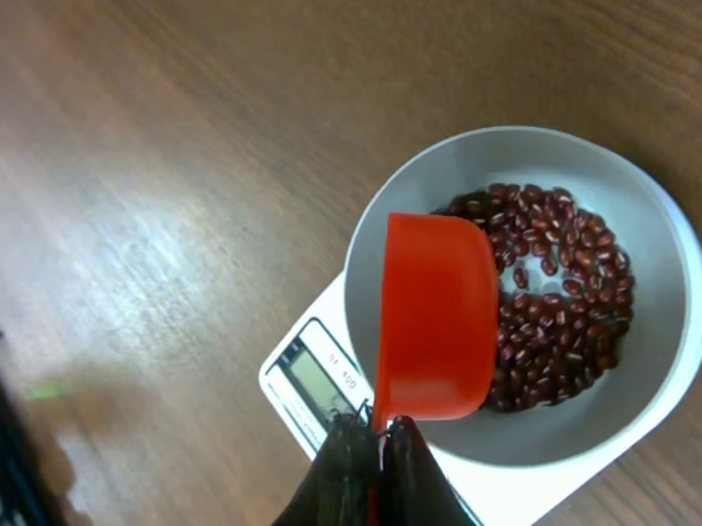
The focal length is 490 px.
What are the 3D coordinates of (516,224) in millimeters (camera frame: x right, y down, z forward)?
(71, -16, 202)

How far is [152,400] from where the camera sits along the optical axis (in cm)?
35.3

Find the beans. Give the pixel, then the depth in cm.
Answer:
[559, 315], 19.1 cm

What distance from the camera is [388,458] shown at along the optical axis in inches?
3.03

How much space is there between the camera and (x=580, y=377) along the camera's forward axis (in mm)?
187

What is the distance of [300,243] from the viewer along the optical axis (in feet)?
1.012

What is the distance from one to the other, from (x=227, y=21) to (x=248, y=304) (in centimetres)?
20.6

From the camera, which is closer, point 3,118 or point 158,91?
point 158,91

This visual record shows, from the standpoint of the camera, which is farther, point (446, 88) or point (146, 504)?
point (146, 504)

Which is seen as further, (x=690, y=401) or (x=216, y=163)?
(x=216, y=163)

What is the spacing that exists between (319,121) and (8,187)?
327 mm

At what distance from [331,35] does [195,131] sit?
121 millimetres

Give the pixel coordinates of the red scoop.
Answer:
[432,315]

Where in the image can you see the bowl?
(663, 279)

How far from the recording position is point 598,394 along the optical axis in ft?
0.587

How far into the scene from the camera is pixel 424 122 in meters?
0.278

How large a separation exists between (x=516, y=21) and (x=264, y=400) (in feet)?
0.879

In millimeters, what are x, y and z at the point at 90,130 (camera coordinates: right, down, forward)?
(-215, -110, 413)

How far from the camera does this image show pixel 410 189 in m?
0.195

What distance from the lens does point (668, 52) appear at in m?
0.223
